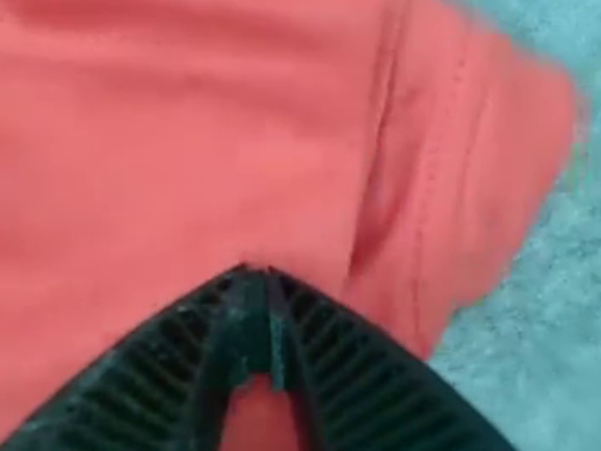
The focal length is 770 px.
Input: depth from camera for the surface at (435, 87)
Answer in millimetres. Just the number.
Output: 139
Input: Does the camera see the surface at (578, 366) from a shorter distance than the surface at (118, 96)?
Output: No
Input: Looking at this photo, what's the depth of the surface at (92, 82), in millimetres? Just the number.
Output: 137
Input: the depth at the surface at (55, 114), in millimetres? Just the number.
Output: 138
Input: What's the z-distance of the surface at (416, 85) from the camera, in millimetres? Just the number.
Output: 139
Input: At what distance from the camera does the surface at (332, 312) appear, in millimetres? Just the number.
Output: 121
Input: Estimate the real-world distance between the surface at (435, 87) and the surface at (332, 312). Answer in millimetres. Just the number.
Output: 47
